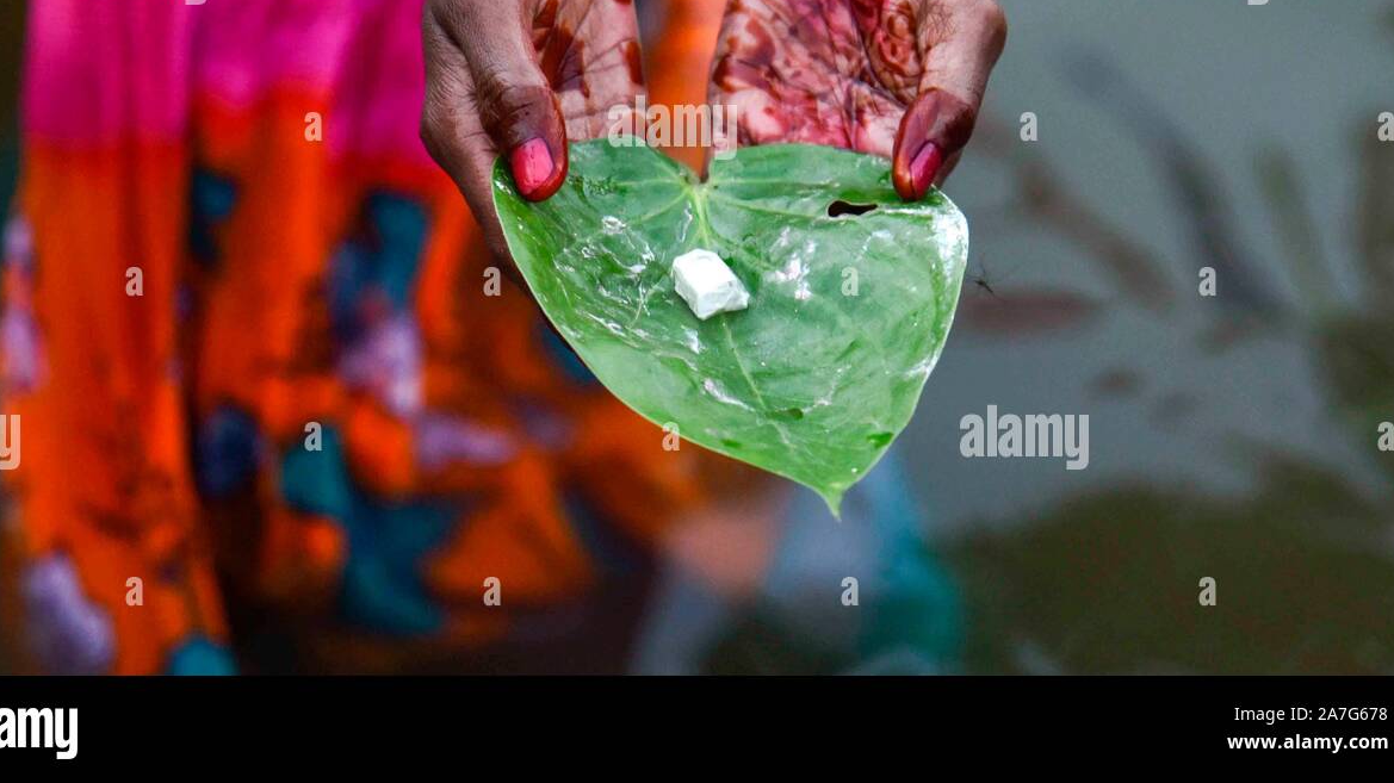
[request] Check the length of the green betel leaf. (Unit: centimeters) Leave out the unit.
[reply] 11.7
